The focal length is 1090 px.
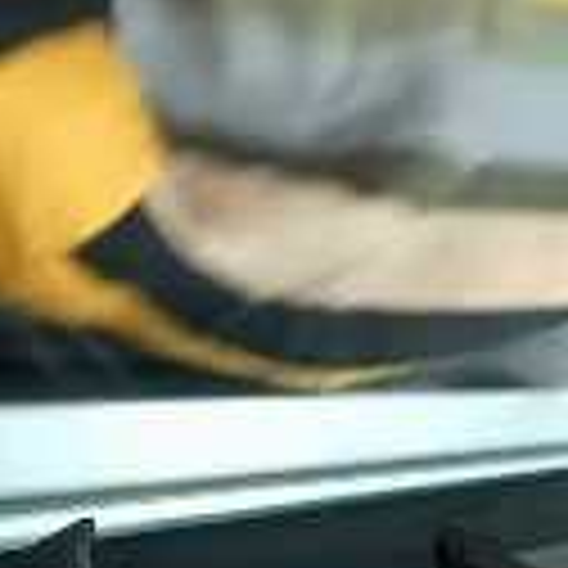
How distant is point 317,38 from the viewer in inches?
7.71

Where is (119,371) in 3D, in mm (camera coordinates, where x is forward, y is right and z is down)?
(275, -42, 22)

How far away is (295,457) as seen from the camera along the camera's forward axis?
0.345 meters

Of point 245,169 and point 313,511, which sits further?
point 313,511

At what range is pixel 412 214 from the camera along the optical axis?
0.211m

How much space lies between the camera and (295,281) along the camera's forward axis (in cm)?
20.4

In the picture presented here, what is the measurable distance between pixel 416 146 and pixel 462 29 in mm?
22

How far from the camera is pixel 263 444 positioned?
0.329m

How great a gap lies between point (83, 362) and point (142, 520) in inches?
2.70

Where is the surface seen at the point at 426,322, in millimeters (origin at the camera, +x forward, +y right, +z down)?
(238, 31, 8)

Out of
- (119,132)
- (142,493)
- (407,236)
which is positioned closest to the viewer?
(119,132)

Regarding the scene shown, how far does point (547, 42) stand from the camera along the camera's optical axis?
0.204 meters

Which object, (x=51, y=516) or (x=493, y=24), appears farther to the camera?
(x=51, y=516)

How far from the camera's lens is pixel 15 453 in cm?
26.8

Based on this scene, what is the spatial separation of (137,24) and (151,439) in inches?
5.66

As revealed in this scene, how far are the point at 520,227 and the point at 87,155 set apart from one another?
0.106 metres

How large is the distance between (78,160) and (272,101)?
0.173 ft

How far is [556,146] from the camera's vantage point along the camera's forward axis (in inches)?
8.54

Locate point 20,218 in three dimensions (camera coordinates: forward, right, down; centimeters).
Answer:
(15.6, -3.8, -0.9)

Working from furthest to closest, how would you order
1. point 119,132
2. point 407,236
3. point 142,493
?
point 142,493
point 407,236
point 119,132

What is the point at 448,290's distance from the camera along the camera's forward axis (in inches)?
9.16

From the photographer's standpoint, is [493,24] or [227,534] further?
[227,534]
